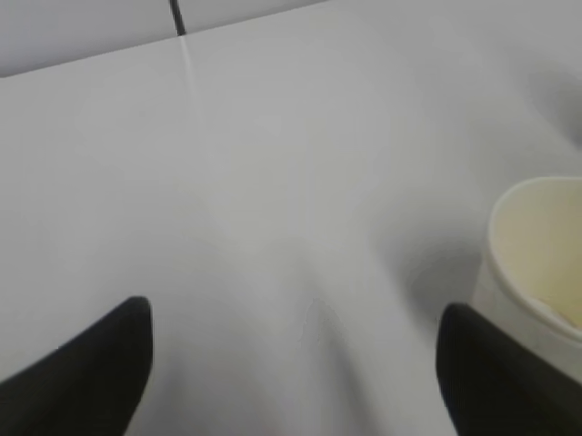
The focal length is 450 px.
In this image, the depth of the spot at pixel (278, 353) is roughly 22 cm.
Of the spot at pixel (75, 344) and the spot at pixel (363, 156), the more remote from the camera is the spot at pixel (363, 156).
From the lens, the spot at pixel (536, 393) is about 8 cm away.
